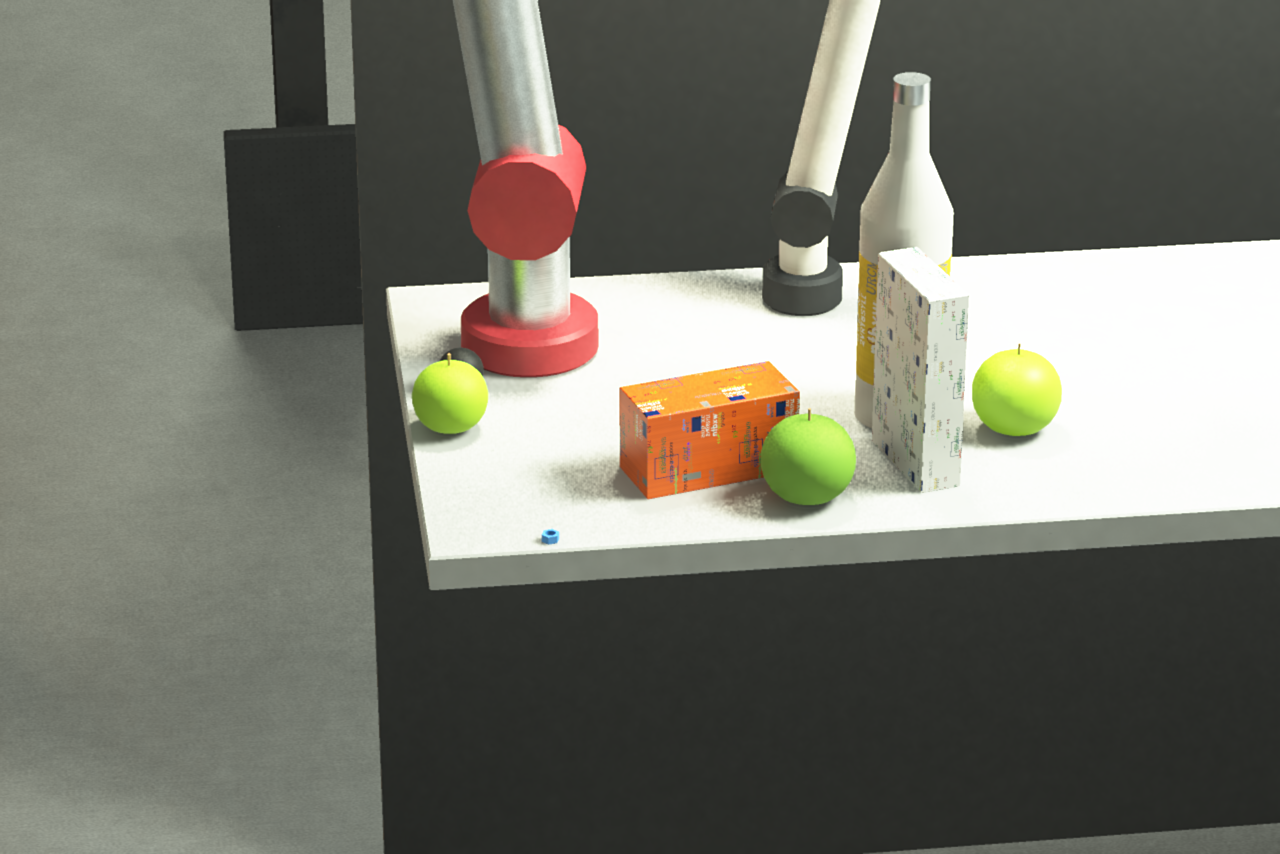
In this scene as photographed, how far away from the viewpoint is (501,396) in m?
2.938

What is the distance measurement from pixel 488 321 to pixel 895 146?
416 mm

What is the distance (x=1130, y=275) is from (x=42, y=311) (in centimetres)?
234.4

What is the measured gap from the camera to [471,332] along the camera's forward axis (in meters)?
2.977

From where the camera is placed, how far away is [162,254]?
5.275 metres

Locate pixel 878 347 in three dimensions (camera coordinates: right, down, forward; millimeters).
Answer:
(195, -65, 2816)

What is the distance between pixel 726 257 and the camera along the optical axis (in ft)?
11.380

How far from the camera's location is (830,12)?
2.974 metres

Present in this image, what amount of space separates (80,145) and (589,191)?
7.960ft

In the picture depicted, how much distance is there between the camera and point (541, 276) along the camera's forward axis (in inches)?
116.29

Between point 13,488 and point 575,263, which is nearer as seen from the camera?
point 575,263

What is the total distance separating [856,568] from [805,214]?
2.307 ft

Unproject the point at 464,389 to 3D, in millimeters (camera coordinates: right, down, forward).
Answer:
(-145, -31, 2842)

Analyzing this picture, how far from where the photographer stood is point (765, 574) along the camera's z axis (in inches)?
143.33

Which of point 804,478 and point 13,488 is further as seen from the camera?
point 13,488

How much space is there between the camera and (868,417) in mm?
2883

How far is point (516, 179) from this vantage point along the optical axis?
2895 mm

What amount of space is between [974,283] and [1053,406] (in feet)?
1.067

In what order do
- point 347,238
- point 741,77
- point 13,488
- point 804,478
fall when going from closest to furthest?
point 804,478 → point 741,77 → point 13,488 → point 347,238

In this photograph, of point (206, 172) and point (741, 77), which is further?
point (206, 172)

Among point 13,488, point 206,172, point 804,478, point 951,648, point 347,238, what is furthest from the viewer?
point 206,172

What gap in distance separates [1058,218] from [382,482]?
2.430 ft

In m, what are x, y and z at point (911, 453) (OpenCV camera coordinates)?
(0.220, 0.021, 2.786)
